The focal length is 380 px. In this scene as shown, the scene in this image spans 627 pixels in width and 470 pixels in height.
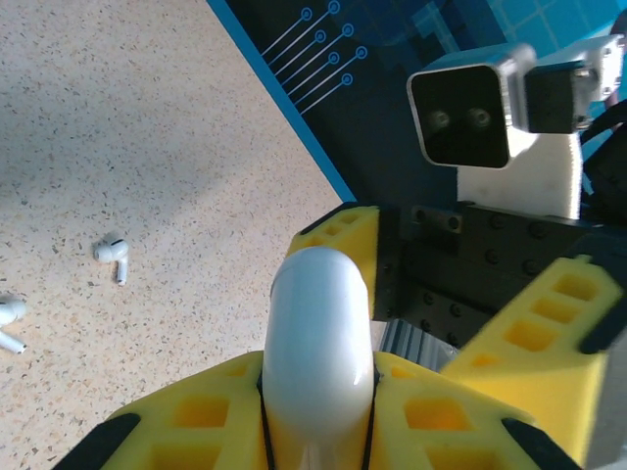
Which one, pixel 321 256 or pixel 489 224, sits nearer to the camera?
pixel 321 256

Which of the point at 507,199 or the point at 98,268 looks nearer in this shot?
the point at 507,199

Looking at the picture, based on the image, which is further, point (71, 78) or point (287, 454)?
point (71, 78)

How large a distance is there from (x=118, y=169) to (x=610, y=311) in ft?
1.089

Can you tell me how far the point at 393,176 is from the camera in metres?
0.625

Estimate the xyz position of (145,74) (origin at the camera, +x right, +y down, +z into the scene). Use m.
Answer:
(-0.170, -0.162, 0.383)

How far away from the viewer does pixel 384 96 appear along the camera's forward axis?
573mm

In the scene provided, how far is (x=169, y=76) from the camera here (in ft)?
1.346

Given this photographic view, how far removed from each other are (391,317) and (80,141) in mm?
272

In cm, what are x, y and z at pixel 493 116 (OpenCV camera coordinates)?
(6.5, -4.3, 13.7)

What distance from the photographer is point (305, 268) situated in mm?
78

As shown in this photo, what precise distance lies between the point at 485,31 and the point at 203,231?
441 millimetres

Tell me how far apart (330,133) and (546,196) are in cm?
50.5

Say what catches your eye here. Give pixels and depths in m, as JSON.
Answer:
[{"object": "white charging case", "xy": [318, 328], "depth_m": 0.067}]

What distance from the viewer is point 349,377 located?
6.3 cm

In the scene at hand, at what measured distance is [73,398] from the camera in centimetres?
22.8

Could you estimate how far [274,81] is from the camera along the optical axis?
606mm

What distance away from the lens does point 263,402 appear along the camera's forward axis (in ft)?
0.224
